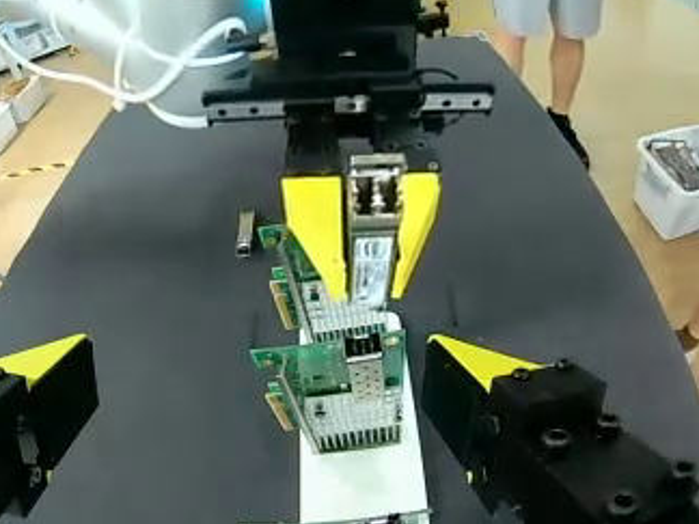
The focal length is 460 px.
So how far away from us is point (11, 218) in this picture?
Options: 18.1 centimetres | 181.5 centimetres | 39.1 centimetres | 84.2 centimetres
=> 181.5 centimetres
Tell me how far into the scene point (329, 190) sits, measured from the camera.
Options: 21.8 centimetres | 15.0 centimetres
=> 15.0 centimetres
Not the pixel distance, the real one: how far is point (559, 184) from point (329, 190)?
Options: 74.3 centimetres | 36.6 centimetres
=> 36.6 centimetres
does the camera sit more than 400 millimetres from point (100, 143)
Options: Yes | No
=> Yes
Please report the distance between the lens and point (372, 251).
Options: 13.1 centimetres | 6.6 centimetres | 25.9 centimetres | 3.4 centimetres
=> 13.1 centimetres
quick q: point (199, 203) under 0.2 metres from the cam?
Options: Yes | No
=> No
